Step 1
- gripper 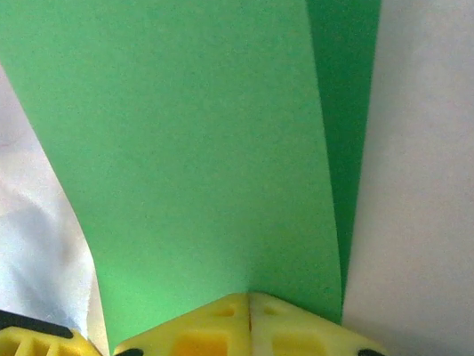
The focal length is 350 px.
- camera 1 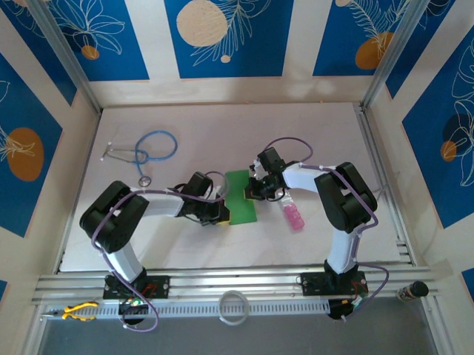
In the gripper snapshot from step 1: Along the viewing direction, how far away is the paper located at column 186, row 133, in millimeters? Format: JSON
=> {"estimate_mm": 83}
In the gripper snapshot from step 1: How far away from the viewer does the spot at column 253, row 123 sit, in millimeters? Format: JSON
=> {"estimate_mm": 70}
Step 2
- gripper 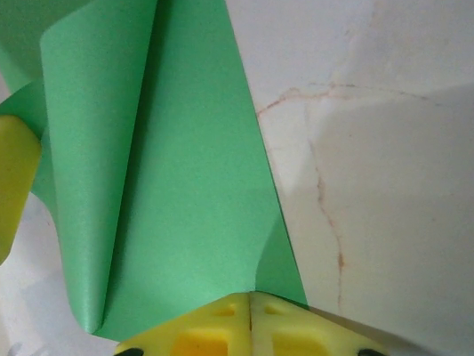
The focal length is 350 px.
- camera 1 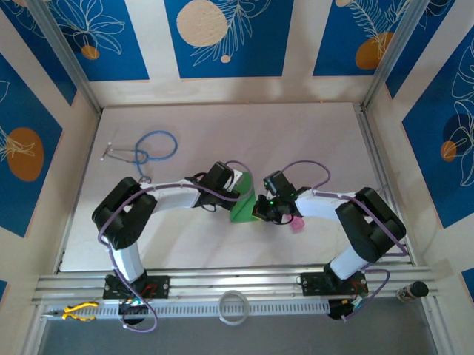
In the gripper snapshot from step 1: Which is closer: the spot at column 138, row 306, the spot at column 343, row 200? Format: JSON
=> {"estimate": "spot at column 343, row 200"}
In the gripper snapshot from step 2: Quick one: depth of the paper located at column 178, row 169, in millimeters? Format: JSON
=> {"estimate_mm": 89}
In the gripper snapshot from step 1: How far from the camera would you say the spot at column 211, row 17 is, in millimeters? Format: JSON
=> {"estimate_mm": 68}
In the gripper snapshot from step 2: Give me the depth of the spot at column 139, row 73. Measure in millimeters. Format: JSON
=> {"estimate_mm": 79}
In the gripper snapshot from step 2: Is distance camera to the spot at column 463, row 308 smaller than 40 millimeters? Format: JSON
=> {"estimate": false}
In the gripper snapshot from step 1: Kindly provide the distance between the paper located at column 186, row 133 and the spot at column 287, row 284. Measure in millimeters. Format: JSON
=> {"estimate_mm": 42}
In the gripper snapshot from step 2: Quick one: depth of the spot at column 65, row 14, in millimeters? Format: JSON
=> {"estimate_mm": 99}
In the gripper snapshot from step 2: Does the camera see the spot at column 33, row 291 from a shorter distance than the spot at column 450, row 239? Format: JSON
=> {"estimate": false}
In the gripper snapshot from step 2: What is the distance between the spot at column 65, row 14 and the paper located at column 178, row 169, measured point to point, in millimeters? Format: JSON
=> {"estimate_mm": 55}
